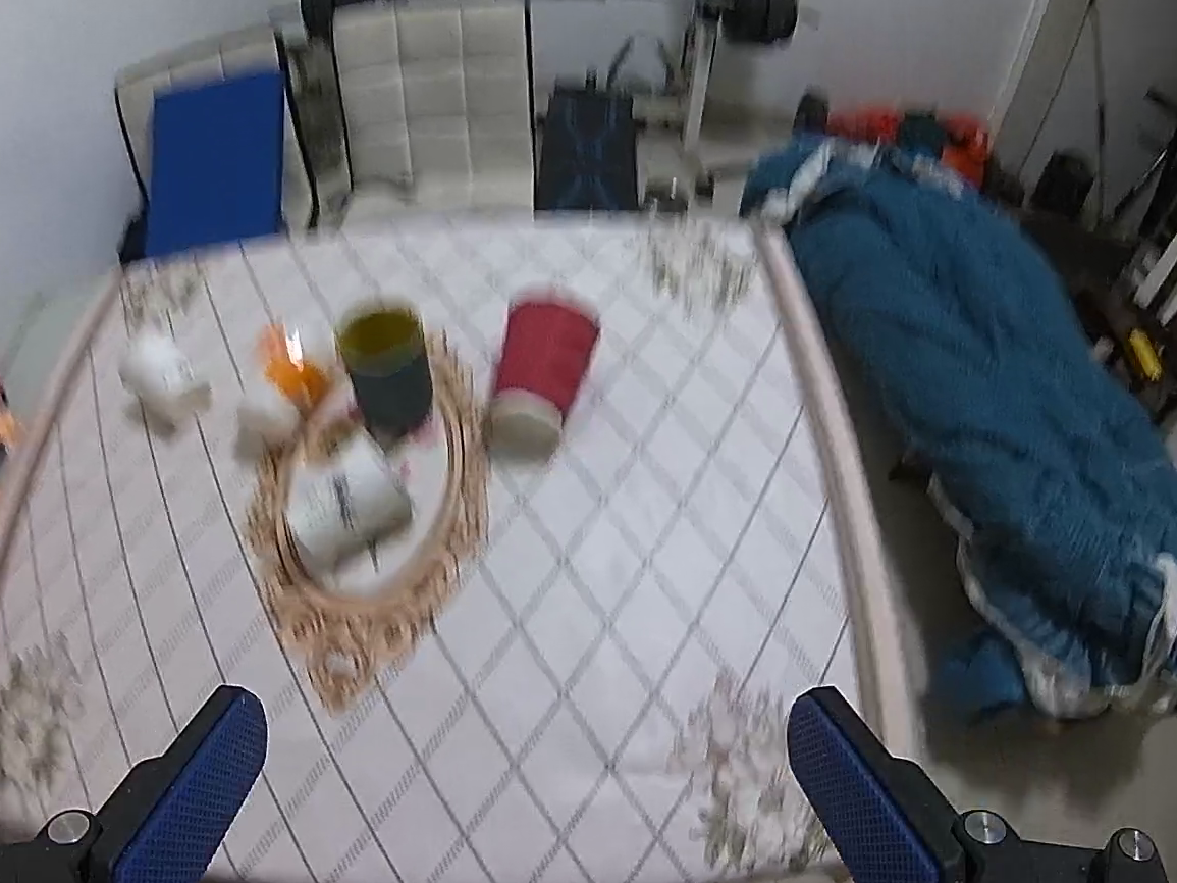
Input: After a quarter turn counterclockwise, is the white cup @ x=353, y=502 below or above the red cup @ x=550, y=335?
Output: below
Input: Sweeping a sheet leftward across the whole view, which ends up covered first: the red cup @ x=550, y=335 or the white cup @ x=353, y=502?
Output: the red cup
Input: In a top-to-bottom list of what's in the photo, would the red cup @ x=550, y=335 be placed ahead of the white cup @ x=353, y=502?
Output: yes
